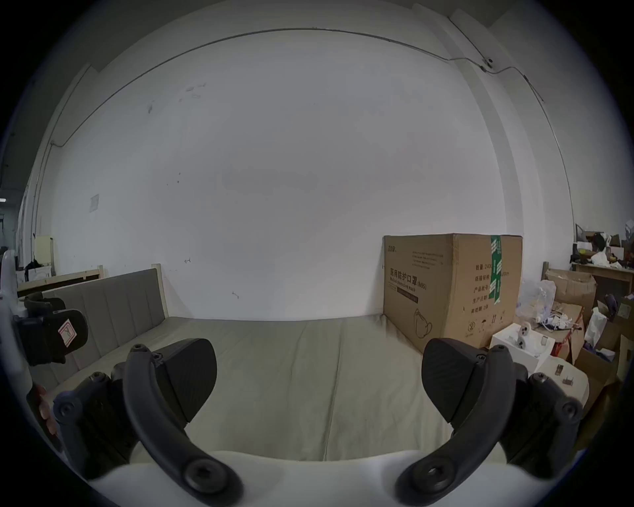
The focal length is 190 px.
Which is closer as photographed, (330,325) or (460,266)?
(460,266)

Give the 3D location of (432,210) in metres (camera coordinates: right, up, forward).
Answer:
(0.780, 0.296, 1.092)

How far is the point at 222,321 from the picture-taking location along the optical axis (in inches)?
40.52

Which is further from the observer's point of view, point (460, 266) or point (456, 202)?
point (456, 202)

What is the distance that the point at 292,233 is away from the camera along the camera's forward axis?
3.514 ft

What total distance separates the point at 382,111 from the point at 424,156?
1.439 ft

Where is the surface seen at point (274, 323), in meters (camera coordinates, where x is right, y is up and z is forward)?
(-0.250, -0.411, 1.044)

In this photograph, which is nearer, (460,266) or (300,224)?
(460,266)

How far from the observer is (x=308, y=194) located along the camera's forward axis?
3.480 ft

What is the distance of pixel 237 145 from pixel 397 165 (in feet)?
3.441

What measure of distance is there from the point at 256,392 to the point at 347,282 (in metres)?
0.788

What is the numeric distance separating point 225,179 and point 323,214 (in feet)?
2.140

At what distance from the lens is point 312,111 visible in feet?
3.345

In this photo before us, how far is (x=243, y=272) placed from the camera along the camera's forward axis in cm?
107.0

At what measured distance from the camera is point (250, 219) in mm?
1052

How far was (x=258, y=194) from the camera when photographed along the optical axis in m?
1.045

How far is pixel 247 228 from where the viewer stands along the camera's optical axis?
1.055 metres

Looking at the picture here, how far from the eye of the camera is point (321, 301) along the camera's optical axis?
110.5 cm

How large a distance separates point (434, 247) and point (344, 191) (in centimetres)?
63.3

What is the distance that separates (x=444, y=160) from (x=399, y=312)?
1134 millimetres

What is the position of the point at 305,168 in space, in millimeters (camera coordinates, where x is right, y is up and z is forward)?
(-69, 511, 1048)
